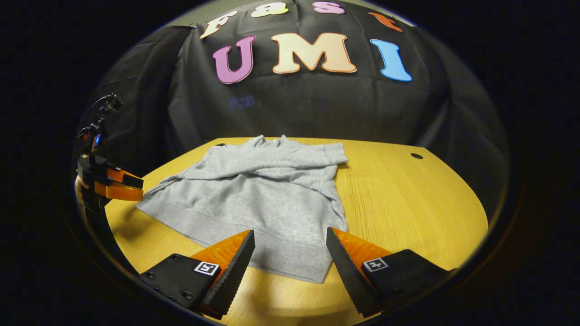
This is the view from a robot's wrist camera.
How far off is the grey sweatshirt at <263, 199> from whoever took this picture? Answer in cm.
25.8 cm
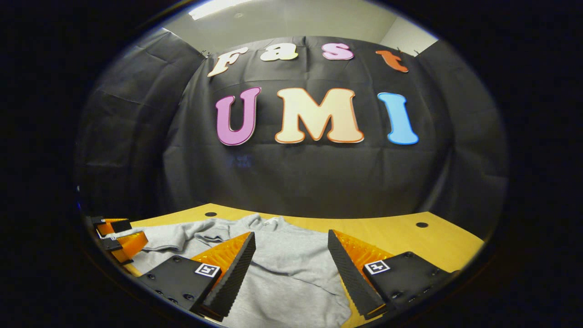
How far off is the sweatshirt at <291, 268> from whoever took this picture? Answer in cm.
23.0 cm
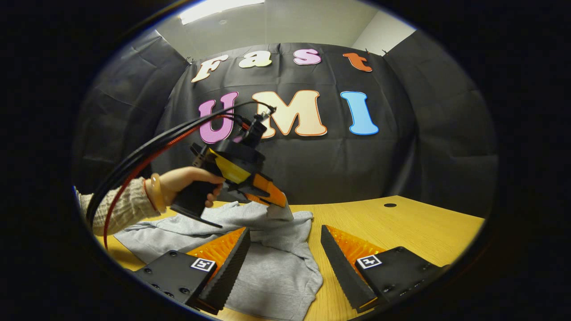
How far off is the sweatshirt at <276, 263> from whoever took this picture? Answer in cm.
18.5 cm
